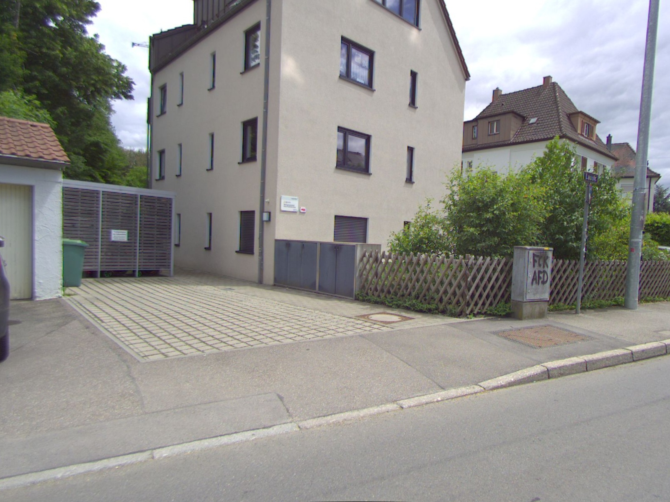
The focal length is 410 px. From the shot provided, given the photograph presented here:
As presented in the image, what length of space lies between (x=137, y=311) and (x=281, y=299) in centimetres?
279

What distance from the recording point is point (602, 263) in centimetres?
977

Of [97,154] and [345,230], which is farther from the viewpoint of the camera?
[97,154]

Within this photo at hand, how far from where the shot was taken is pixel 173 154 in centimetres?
1764

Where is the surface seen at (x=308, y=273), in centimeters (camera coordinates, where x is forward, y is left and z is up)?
(1069, 67, -56)

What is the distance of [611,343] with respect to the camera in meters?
6.04

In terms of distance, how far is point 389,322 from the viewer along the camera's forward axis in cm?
671

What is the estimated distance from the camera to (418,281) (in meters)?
8.22

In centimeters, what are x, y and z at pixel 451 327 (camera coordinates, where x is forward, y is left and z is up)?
(652, -187, -118)

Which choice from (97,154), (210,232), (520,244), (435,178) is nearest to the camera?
(520,244)

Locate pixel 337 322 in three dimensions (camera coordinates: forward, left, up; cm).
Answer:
(674, -4, -112)

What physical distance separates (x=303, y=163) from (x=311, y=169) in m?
0.35

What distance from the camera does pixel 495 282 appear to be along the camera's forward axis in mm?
7750

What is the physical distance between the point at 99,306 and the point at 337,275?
4810mm

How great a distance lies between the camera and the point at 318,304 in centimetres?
839

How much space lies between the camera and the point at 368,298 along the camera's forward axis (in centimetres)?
909

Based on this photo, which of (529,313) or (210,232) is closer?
(529,313)

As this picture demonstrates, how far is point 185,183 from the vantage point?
16687 millimetres

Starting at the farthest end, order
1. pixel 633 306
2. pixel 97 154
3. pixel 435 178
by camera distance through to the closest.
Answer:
pixel 97 154 > pixel 435 178 > pixel 633 306

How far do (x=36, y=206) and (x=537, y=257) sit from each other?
939cm

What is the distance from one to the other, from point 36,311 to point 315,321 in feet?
15.3

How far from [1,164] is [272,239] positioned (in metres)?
6.00

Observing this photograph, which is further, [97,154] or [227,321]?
[97,154]
